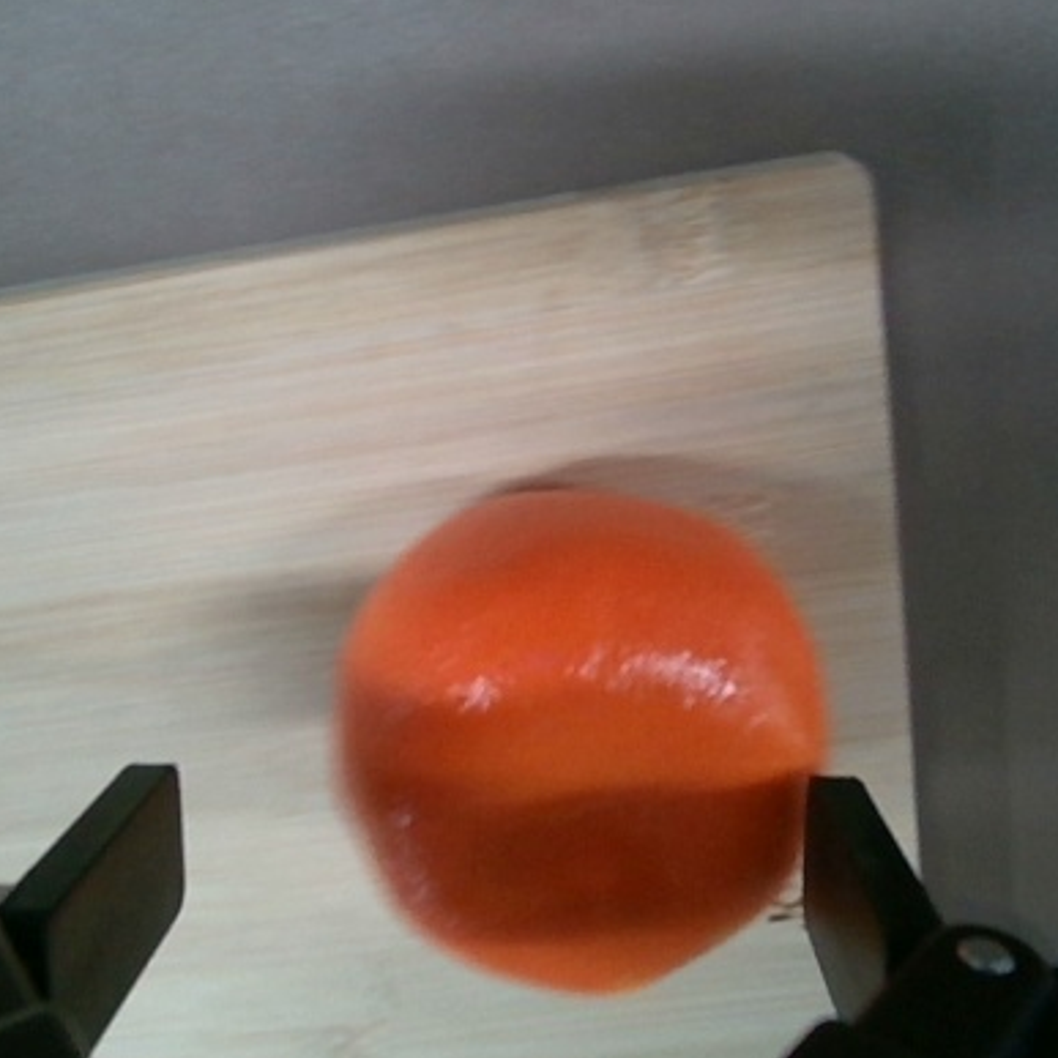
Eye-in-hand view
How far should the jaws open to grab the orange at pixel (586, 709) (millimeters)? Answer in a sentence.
A gripper closing on the orange at pixel (586, 709) needs an opening of about 70 mm.

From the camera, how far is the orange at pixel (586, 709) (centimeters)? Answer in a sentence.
The range from the camera to the orange at pixel (586, 709) is 14.1 cm.

